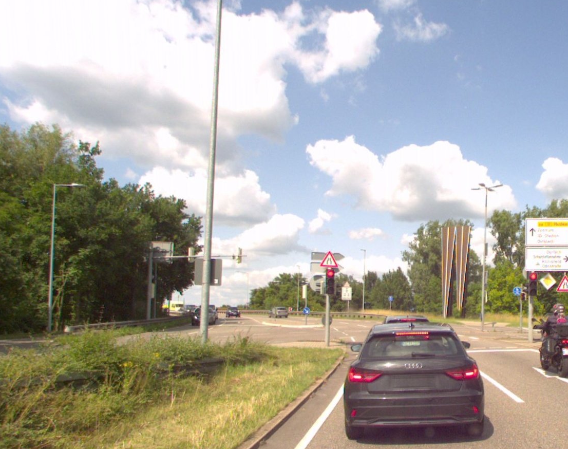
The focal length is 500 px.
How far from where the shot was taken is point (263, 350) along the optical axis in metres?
14.8

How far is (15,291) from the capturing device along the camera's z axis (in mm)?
31432

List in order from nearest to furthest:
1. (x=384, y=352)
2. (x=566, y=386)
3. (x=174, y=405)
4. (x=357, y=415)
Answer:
(x=357, y=415) → (x=384, y=352) → (x=174, y=405) → (x=566, y=386)

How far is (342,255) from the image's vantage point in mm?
22808

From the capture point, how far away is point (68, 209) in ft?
112

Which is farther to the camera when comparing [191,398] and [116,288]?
[116,288]

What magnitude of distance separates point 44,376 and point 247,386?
3898mm

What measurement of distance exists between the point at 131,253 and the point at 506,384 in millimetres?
35888

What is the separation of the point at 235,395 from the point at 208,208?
15.9 feet

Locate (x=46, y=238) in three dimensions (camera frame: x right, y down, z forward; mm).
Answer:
(-14251, 1229, 36539)

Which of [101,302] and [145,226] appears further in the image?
[101,302]

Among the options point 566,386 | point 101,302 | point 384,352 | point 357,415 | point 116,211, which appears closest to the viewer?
point 357,415

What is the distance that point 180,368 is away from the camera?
376 inches

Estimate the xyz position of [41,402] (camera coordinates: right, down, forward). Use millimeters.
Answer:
(-2408, 1845, 5676)

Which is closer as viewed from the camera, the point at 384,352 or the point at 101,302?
the point at 384,352

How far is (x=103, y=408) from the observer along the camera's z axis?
6.10 m

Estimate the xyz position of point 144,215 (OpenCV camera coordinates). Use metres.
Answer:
(-10.92, -0.40, 46.46)

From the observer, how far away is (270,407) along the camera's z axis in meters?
7.47

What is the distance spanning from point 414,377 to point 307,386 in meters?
4.59

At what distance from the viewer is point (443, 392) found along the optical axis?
529 centimetres

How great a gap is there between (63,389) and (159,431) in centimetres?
115

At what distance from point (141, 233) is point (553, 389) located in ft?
108

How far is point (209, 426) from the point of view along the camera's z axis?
6046 mm
